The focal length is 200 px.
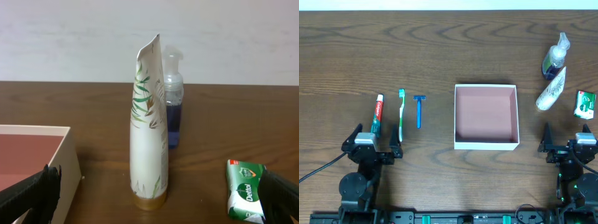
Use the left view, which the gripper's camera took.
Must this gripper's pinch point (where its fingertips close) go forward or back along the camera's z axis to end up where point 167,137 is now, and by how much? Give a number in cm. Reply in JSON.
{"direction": "forward", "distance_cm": 13.3}

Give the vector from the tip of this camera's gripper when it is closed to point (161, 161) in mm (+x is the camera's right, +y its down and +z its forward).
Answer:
(10, 21, 132)

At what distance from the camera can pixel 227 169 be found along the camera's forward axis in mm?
301

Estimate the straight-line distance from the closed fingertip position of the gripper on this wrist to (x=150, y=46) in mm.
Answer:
115

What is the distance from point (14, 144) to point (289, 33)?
0.682 meters

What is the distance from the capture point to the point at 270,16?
516 millimetres

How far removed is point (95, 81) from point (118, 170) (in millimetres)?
357

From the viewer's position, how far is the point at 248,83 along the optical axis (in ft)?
2.019

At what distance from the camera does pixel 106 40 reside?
54.8 cm

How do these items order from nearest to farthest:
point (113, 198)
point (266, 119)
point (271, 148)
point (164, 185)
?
point (164, 185), point (113, 198), point (271, 148), point (266, 119)

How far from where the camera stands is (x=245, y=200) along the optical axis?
24.6 cm

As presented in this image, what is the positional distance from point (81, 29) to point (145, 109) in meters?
0.439

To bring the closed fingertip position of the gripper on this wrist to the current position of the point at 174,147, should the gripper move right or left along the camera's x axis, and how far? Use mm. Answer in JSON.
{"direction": "right", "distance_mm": 41}

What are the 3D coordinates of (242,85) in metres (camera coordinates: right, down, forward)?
(0.290, -0.082, 0.615)

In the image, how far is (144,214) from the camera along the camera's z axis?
0.847 ft

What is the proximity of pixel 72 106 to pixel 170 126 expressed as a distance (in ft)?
0.866

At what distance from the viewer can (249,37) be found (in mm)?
543

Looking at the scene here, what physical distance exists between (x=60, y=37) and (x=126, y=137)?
1.136 ft

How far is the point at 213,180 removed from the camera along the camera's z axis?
305 millimetres

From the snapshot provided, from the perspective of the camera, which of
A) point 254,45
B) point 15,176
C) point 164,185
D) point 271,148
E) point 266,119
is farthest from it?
point 254,45

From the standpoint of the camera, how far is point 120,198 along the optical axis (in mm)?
279

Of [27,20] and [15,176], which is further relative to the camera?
[27,20]

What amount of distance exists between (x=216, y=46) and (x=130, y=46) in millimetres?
238

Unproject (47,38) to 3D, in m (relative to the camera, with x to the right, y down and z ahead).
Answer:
(-0.269, -0.196, 0.543)

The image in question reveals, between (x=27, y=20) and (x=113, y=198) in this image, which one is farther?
(x=27, y=20)

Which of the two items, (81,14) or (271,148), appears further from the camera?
(81,14)

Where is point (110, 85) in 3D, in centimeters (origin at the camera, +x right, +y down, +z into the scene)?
(-11.2, -7.7, 59.3)
